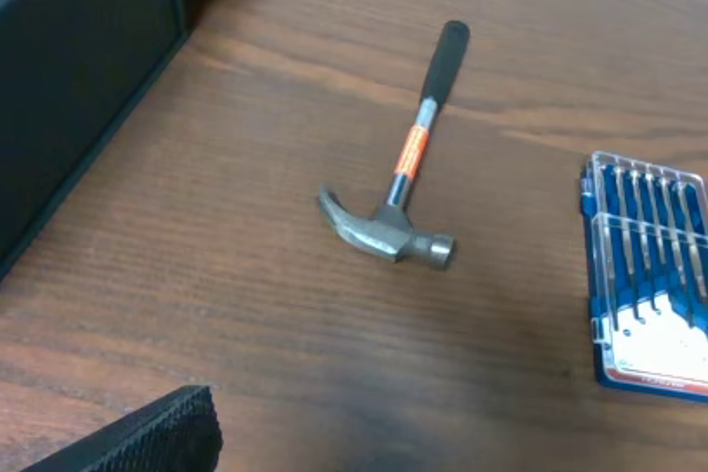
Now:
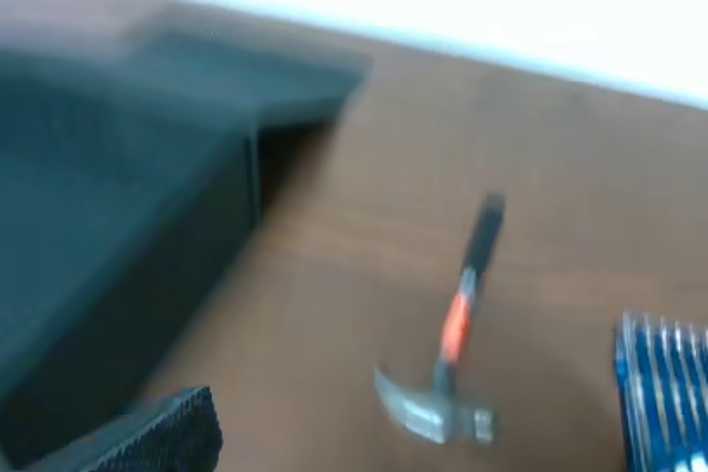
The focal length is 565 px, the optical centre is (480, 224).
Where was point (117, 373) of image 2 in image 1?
[6, 183]
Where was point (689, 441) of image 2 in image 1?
[654, 278]
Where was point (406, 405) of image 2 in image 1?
[356, 233]
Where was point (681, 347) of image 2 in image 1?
[651, 190]
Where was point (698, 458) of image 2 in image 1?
[661, 295]
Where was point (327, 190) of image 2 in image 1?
[263, 1]
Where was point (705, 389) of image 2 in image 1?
[673, 229]
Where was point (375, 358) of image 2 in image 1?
[321, 185]
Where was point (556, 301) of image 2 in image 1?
[522, 135]
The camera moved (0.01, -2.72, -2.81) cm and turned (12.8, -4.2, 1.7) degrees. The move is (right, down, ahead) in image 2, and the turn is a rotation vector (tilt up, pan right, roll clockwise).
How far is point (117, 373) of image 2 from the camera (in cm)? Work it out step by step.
In image 1: (6, 183)
Lens distortion: too large to triangulate
Depth by eye ≈ 23.5 cm
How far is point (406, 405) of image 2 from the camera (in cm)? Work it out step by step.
In image 1: (356, 233)
Lens distortion: small
Without the rotation = (356, 233) rotated by (-12.8, 4.2, -1.7) degrees = (398, 364)
Disparity in y = 364 - 405 = -41 px
Pixels from centre = 364 - 224 = 140 px
Depth = (focal length · move down - pixels from centre · move ahead) / disparity = (565 · (-2.72) - 140 · (-2.81)) / (-41) = (-1536.8 - (-393.4)) / (-41) = -1143.4 / (-41) = 27.9 cm
